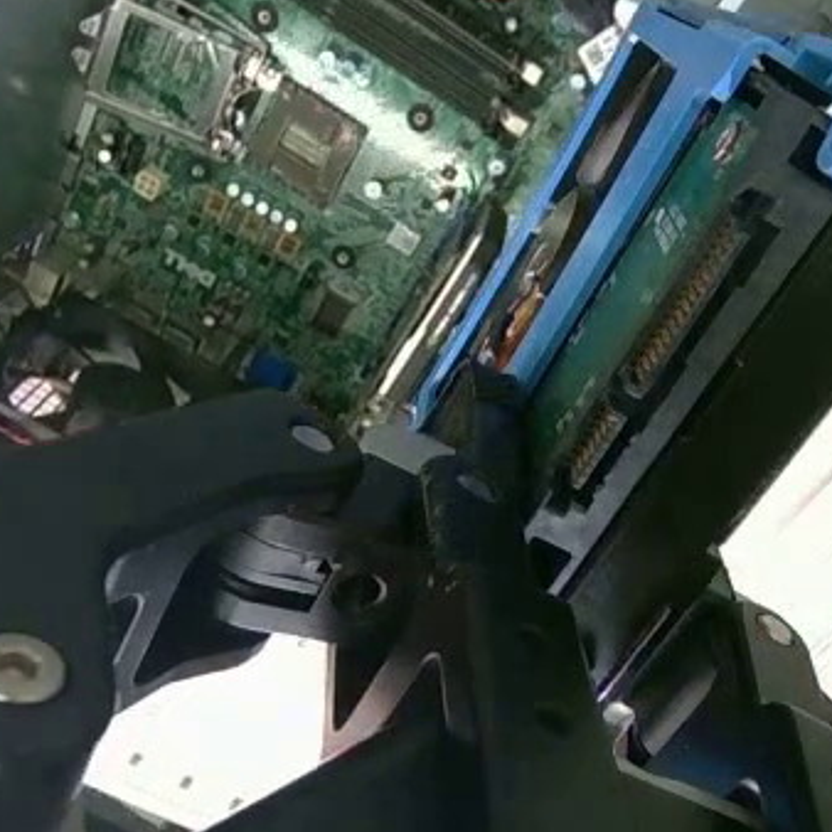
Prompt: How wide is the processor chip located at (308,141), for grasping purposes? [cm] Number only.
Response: 4.2

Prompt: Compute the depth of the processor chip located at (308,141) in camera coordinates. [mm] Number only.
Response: 429

